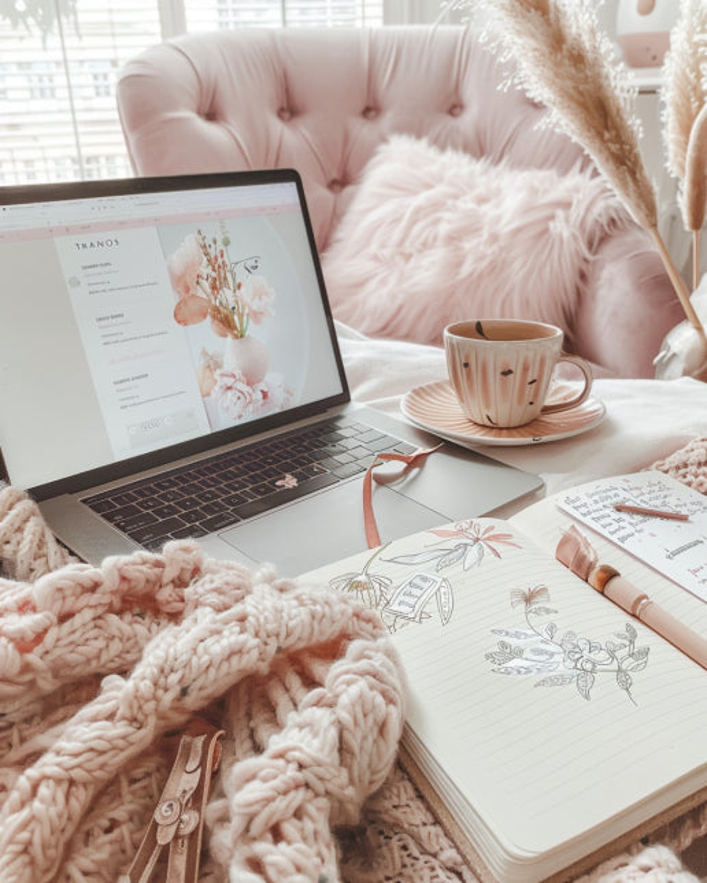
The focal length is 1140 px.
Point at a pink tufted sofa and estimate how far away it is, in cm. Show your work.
Pixel: (352, 121)
Opposite edges: (155, 47), (673, 293)
Span in pixels = sqrt((673 - 155)^2 + (293 - 47)^2) = 573 px
True span ≈ 77.8 cm
Depth = focal length * true span / span in pixels = 1140 * 77.8 / 573 = 154.8 cm
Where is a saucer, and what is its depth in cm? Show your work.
Pixel: (463, 430)
Opposite edges: (400, 408), (595, 425)
Span in pixels = sqrt((595 - 400)^2 + (425 - 408)^2) = 196 px
True span ≈ 16.4 cm
Depth = focal length * true span / span in pixels = 1140 * 16.4 / 196 = 95.4 cm
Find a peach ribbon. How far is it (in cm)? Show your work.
Pixel: (387, 479)
Opposite edges: (366, 541), (424, 448)
Span in pixels = sqrt((424 - 366)^2 + (541 - 448)^2) = 110 px
True span ≈ 8.6 cm
Depth = focal length * true span / span in pixels = 1140 * 8.6 / 110 = 89.1 cm
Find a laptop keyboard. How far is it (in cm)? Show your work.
Pixel: (241, 481)
Opposite edges: (110, 522), (411, 445)
Span in pixels = sqrt((411 - 110)^2 + (522 - 445)^2) = 311 px
True span ≈ 23.7 cm
Depth = focal length * true span / span in pixels = 1140 * 23.7 / 311 = 86.9 cm
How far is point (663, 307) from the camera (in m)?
1.253
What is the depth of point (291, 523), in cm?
81.1
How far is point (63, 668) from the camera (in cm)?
60.5
